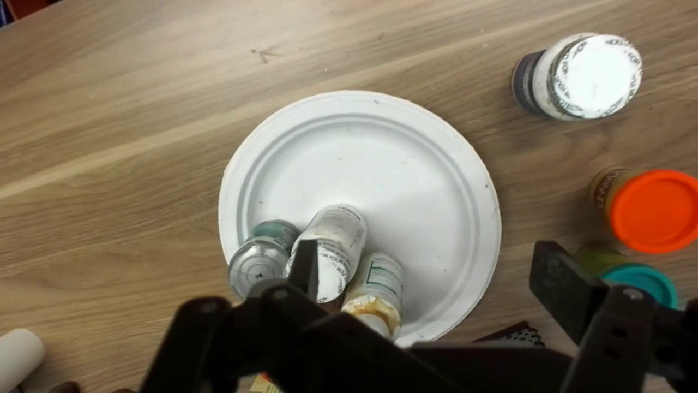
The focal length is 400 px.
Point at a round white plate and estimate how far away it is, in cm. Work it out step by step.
Location: (352, 148)
Endpoints: (242, 143), (494, 267)
Size in pixels = √((494 - 242)² + (267 - 143)²) = 281 px
Physical size ≈ 21.0 cm
Depth = focal length × physical size / size in pixels = 400 × 21.0 / 281 = 29.9 cm
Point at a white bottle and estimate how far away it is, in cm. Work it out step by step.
Location: (338, 230)
Endpoints: (302, 232), (356, 268)
Size in pixels = √((356 - 302)² + (268 - 232)²) = 65 px
Physical size ≈ 4.3 cm
Depth = focal length × physical size / size in pixels = 400 × 4.3 / 65 = 26.5 cm
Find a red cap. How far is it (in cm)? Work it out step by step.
Location: (653, 213)
Endpoints: (653, 170), (653, 253)
Size in pixels = 253 - 170 = 83 px
Physical size ≈ 5.1 cm
Depth = focal length × physical size / size in pixels = 400 × 5.1 / 83 = 24.6 cm
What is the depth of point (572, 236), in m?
0.30
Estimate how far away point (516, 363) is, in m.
0.09
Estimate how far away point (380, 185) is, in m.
0.31
